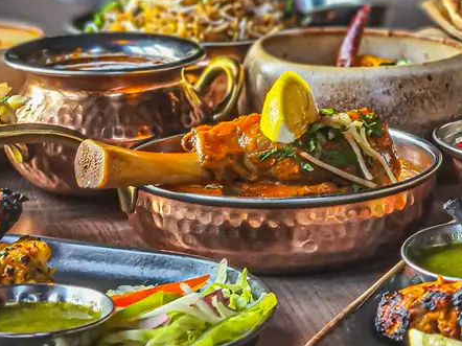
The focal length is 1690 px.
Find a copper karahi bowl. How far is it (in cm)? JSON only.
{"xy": [285, 220], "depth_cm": 83.7}
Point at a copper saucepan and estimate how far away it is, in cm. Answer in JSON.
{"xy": [114, 93], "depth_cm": 94.9}
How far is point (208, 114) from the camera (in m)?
0.979
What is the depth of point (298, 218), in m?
0.838
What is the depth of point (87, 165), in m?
0.851
